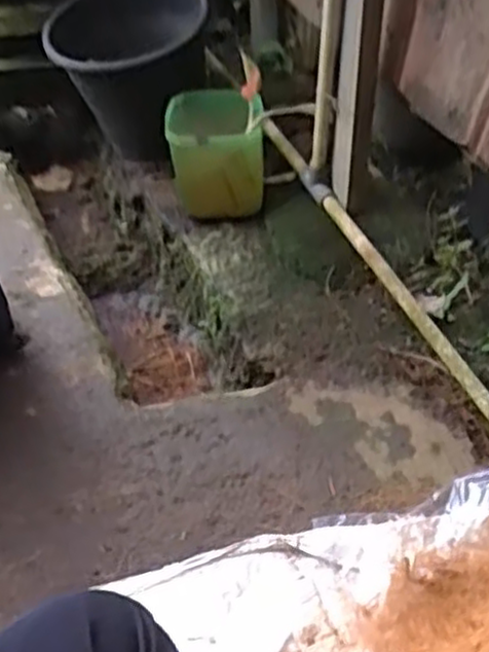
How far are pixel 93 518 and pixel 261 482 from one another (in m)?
0.201

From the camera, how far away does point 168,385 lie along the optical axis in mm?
1316

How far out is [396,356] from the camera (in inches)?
44.07

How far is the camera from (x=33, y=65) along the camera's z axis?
1581 mm

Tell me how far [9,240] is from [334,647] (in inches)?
32.85

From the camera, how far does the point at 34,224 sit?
4.473 ft

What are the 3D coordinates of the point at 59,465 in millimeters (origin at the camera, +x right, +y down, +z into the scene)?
(-228, 177, 964)

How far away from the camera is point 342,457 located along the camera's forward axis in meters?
0.963

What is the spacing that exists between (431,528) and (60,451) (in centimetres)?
47.2

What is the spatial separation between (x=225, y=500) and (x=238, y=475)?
37 mm

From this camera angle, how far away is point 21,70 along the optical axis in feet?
5.210

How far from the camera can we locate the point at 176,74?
139.6 cm

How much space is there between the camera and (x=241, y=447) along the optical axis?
97.6cm

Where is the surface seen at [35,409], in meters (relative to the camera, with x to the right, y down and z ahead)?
(-0.273, 0.118, 1.043)

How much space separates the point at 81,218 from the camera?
1.704 meters

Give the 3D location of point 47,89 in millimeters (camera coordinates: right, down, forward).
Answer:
(-365, -425, 1635)

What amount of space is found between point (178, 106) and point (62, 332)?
49.0 centimetres

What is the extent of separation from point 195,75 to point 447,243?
1.743 feet
